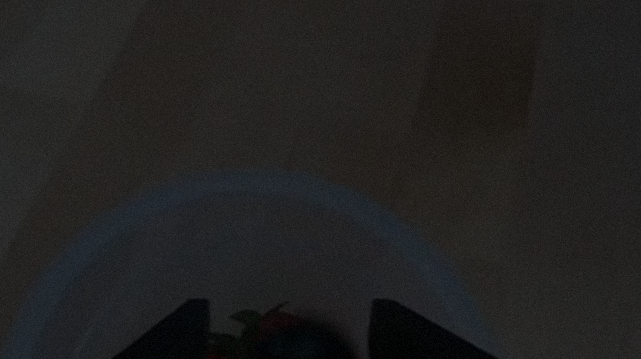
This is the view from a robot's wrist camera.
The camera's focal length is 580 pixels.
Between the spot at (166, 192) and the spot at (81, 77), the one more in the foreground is the spot at (166, 192).
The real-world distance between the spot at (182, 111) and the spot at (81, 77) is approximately 5.3 centimeters.
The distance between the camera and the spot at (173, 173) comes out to 24.0 centimeters.
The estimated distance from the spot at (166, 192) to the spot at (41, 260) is 10.5 centimeters.
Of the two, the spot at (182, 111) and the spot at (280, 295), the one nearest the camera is the spot at (280, 295).
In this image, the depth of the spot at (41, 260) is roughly 21.3 centimeters.
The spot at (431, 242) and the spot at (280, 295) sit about 8.3 centimeters from each other.
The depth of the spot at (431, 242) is 23.8 centimeters.
